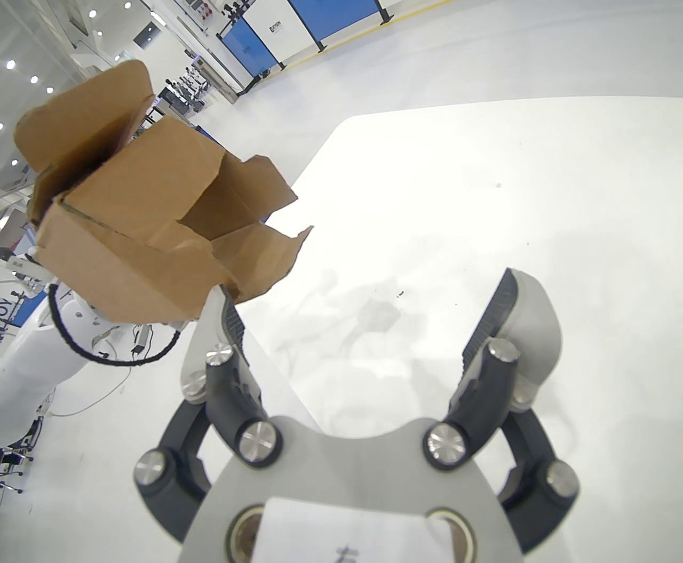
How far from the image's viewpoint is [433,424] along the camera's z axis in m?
0.060

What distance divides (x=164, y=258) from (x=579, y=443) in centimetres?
33.1

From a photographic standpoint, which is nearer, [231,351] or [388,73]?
[231,351]

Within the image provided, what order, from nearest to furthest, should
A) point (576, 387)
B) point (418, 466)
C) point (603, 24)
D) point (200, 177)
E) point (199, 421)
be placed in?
point (418, 466)
point (199, 421)
point (200, 177)
point (576, 387)
point (603, 24)

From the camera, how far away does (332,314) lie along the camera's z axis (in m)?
0.412

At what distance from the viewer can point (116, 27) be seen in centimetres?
425.1

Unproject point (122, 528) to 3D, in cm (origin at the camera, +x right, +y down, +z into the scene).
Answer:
(-132.7, 149.7, 126.0)

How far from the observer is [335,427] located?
323mm

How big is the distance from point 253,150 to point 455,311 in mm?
3672

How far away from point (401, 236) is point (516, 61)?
1824 millimetres

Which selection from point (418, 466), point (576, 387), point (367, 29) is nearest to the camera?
point (418, 466)

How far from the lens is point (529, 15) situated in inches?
62.92

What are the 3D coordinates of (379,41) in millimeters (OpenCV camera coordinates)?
(324, -2580, 2771)

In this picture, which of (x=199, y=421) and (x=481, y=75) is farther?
(x=481, y=75)

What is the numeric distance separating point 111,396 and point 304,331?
8.937ft

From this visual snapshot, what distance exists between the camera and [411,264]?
379 mm

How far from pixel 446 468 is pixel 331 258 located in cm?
43.3

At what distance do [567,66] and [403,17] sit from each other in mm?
2387

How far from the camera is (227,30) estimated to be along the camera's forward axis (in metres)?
4.260

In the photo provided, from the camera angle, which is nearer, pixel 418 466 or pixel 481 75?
pixel 418 466

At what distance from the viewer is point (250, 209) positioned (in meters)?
0.174

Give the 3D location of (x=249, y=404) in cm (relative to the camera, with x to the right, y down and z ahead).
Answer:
(-2.8, 3.8, 7.1)

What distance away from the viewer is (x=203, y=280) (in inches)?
4.93
